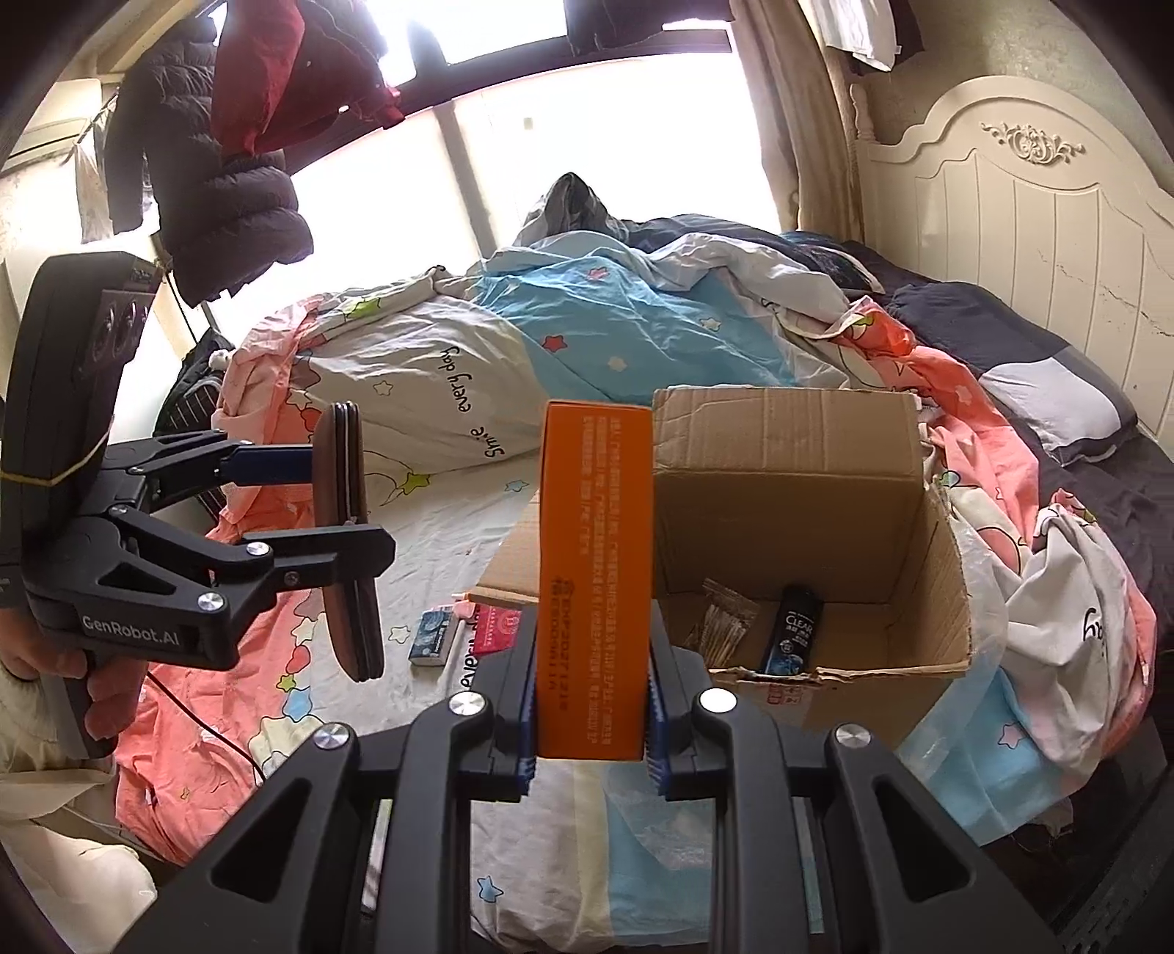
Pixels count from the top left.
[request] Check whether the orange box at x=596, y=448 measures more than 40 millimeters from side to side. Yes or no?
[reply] no
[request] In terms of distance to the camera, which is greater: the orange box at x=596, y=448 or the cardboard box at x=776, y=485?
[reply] the cardboard box
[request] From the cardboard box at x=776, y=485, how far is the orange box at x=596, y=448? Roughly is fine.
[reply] 280 millimeters
